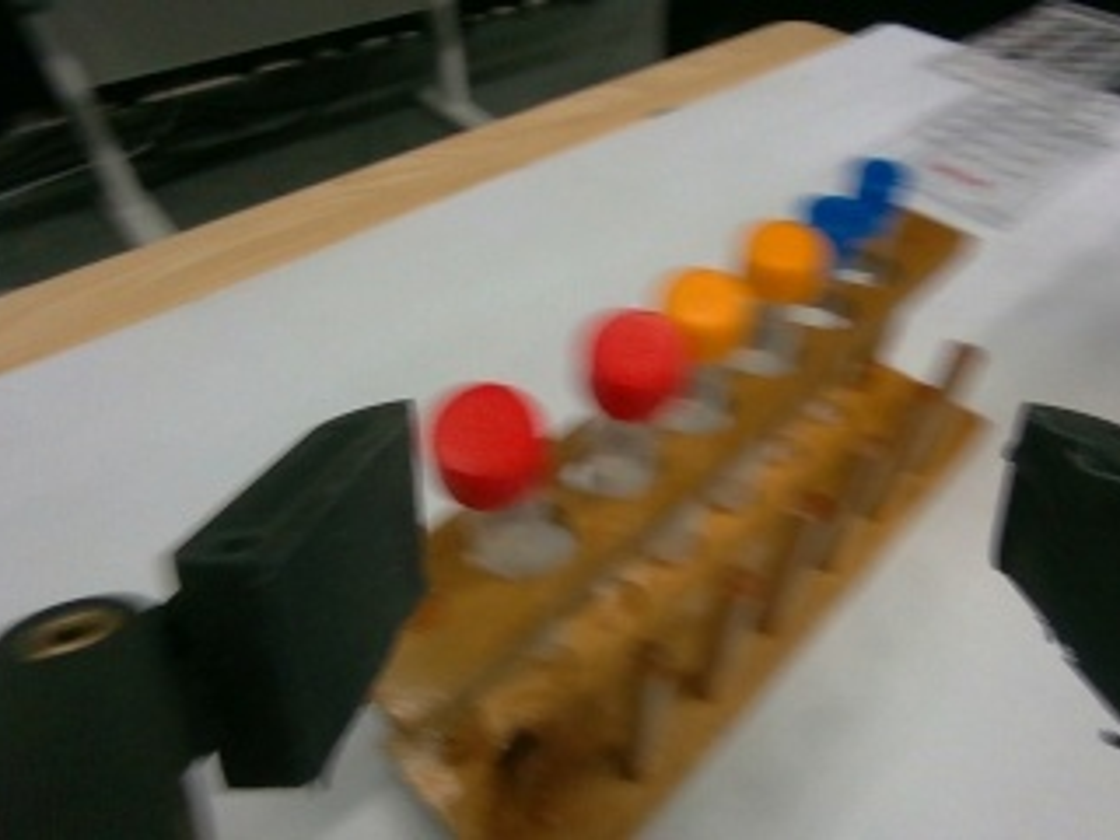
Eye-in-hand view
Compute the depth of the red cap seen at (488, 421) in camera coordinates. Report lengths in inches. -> Close to 5.9 inches.
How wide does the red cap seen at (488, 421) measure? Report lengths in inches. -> It measures about 0.8 inches.
